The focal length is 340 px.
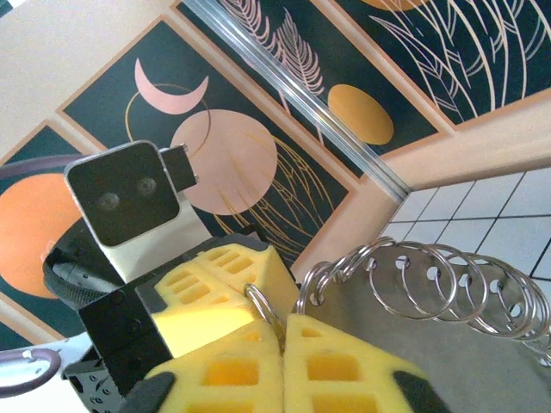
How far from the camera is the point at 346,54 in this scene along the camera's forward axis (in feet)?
2.126

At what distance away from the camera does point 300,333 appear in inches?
3.15

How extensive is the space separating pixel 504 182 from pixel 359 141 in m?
0.354

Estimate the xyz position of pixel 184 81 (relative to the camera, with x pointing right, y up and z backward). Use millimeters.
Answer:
(-211, 300, -789)

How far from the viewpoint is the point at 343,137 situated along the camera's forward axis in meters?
0.856

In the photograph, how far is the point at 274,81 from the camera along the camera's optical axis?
0.833m

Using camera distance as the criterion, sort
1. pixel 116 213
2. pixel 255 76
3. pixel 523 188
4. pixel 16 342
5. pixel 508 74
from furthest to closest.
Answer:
pixel 255 76, pixel 16 342, pixel 523 188, pixel 508 74, pixel 116 213

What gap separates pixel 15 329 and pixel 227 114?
633 millimetres

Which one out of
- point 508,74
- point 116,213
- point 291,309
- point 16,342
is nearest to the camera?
point 291,309

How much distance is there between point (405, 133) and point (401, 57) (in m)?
0.191

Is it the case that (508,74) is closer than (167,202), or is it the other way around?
(167,202)

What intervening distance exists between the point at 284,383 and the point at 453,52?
579mm

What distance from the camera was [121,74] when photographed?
0.753 m

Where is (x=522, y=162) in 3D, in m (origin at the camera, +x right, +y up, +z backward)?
(0.423, 0.082, -0.576)

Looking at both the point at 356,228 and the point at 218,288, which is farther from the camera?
the point at 356,228

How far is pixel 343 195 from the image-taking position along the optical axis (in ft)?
2.855

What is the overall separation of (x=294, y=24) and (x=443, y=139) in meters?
0.374

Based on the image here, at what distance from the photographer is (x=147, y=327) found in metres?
0.156

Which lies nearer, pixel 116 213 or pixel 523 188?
pixel 116 213

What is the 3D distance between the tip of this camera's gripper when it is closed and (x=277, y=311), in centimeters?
1.1

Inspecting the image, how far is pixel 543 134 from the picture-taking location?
1.675 ft

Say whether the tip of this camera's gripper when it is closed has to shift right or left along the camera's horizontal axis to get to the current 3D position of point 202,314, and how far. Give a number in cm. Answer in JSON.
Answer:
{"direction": "left", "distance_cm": 2.4}

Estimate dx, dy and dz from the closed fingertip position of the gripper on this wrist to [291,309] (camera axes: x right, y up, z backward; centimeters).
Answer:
(0.3, 0.2, -1.9)

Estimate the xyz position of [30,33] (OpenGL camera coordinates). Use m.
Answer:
(-0.514, 0.370, -0.708)

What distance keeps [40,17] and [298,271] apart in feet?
2.609

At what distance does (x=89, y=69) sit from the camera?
73.6cm

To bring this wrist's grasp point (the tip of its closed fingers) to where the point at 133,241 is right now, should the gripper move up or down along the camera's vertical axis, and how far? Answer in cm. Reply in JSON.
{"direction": "up", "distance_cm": 2.0}
